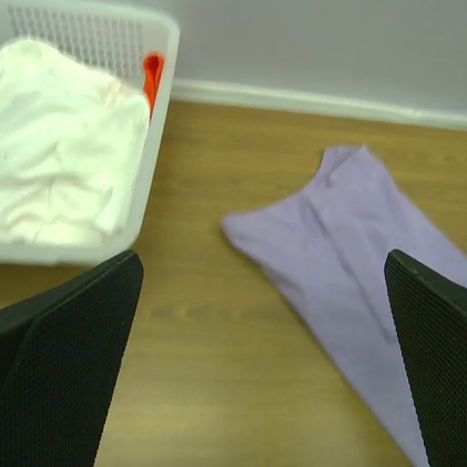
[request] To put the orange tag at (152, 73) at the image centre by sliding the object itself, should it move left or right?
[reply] right
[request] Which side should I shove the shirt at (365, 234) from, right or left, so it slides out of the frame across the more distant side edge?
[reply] right
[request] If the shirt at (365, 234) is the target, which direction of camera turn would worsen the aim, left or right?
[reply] left
